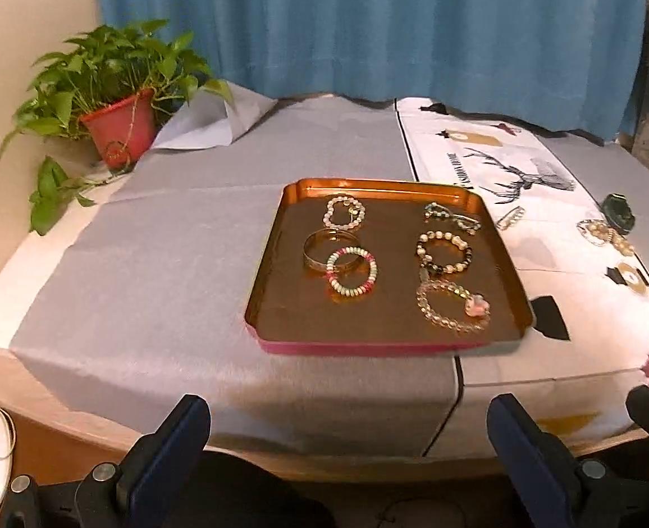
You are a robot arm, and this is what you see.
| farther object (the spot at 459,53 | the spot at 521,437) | The spot at 459,53. |
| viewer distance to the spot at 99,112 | 0.473 meters. |
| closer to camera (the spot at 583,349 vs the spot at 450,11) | The spot at 583,349. |
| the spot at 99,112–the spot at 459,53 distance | 0.702 meters. |
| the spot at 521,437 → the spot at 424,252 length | 0.281 meters. |
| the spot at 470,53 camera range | 0.573 meters. |
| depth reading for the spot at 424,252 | 0.346 meters. |
